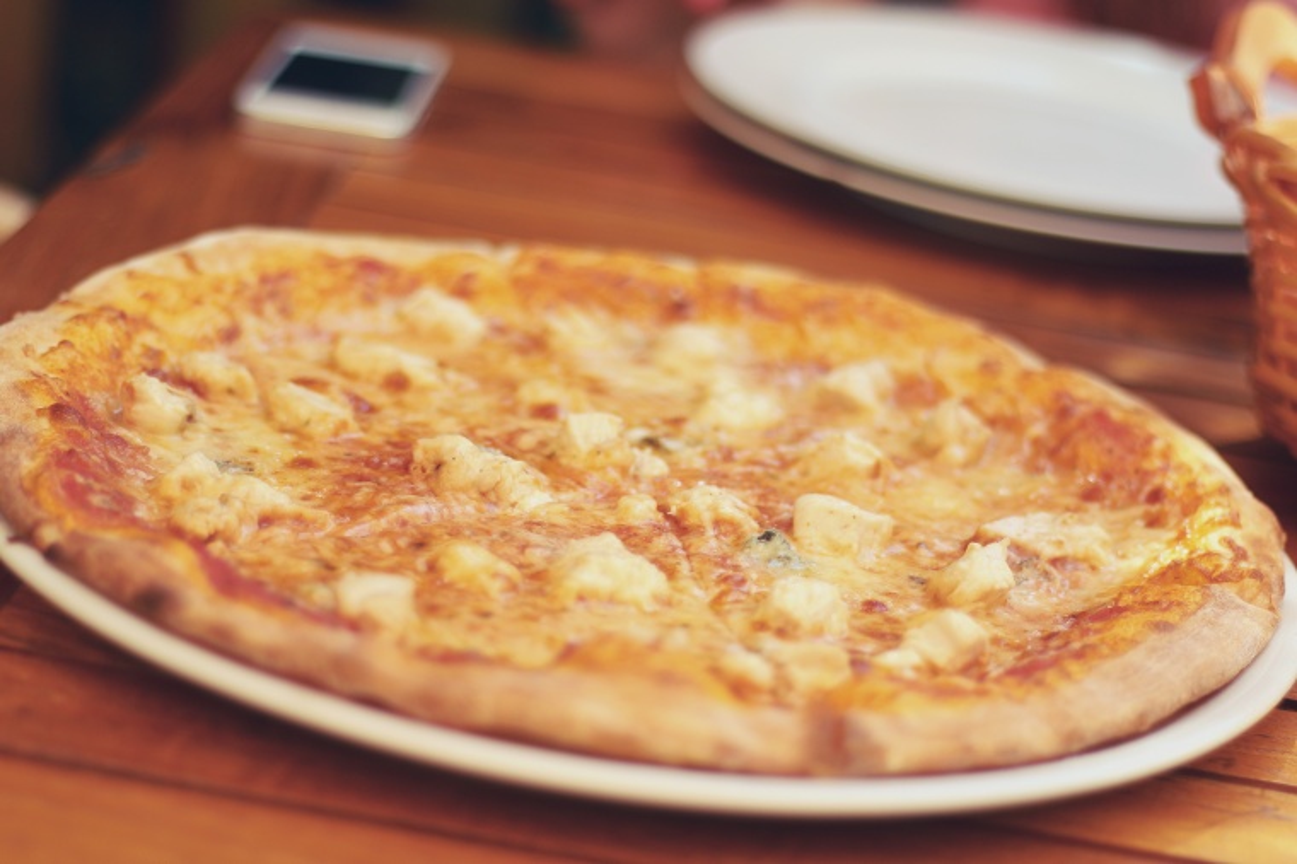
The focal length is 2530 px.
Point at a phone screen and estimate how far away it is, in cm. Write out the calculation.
Location: (343, 79)
Edges: (275, 75), (408, 82)
Apparent size = sqrt((408 - 275)**2 + (82 - 75)**2) = 133 px
Physical size ~ 6.7 cm
Depth = focal length * physical size / apparent size = 2530 * 6.7 / 133 = 127.5 cm
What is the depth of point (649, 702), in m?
0.779
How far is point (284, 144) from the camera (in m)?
1.215
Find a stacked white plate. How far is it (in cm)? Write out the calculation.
Location: (973, 120)
Edges: (686, 53), (1229, 186)
Apparent size = sqrt((1229 - 686)**2 + (186 - 53)**2) = 559 px
Physical size ~ 29.2 cm
Depth = focal length * physical size / apparent size = 2530 * 29.2 / 559 = 132.2 cm
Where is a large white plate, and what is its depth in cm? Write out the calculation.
Location: (961, 204)
Edges: (685, 96), (1238, 255)
Apparent size = sqrt((1238 - 685)**2 + (255 - 96)**2) = 575 px
Physical size ~ 27.0 cm
Depth = focal length * physical size / apparent size = 2530 * 27.0 / 575 = 118.8 cm
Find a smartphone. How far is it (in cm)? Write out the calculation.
Location: (343, 81)
Edges: (239, 84), (444, 77)
Apparent size = sqrt((444 - 239)**2 + (84 - 77)**2) = 205 px
Physical size ~ 10.4 cm
Depth = focal length * physical size / apparent size = 2530 * 10.4 / 205 = 128.4 cm
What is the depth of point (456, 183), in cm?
121.6
